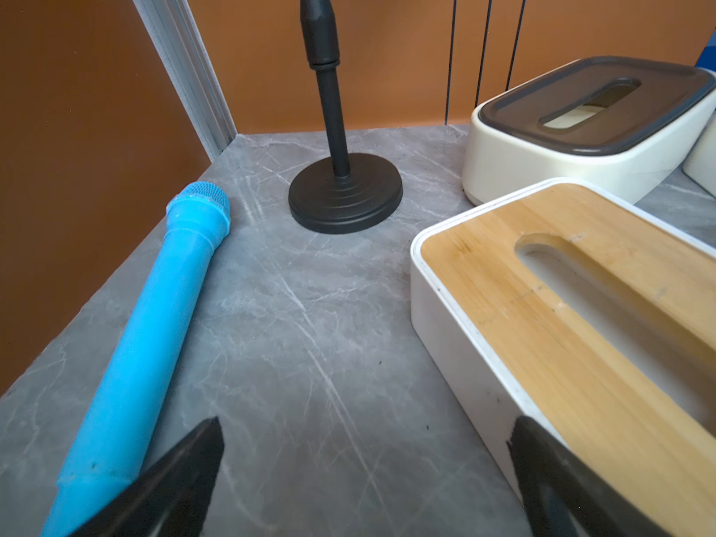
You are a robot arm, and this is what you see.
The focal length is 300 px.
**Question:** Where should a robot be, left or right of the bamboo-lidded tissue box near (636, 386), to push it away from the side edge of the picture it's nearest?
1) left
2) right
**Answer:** 2

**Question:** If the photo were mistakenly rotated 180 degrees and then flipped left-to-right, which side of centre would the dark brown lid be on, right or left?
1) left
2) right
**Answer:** 2

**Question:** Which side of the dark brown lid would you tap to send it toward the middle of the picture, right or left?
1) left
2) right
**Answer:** 2

